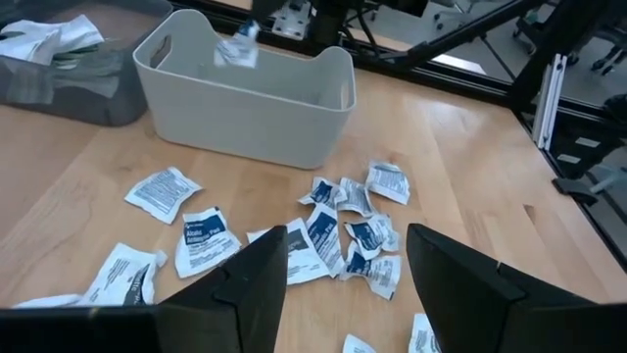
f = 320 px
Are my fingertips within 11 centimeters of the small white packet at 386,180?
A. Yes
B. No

B

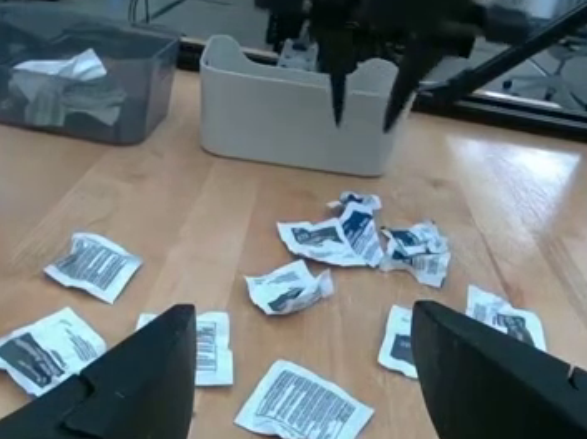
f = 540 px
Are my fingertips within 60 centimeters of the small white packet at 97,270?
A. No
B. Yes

B

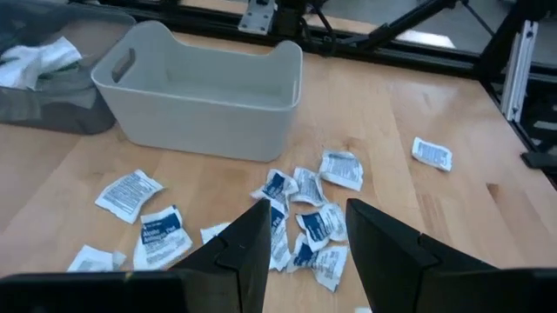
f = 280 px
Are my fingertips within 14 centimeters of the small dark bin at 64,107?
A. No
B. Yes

A

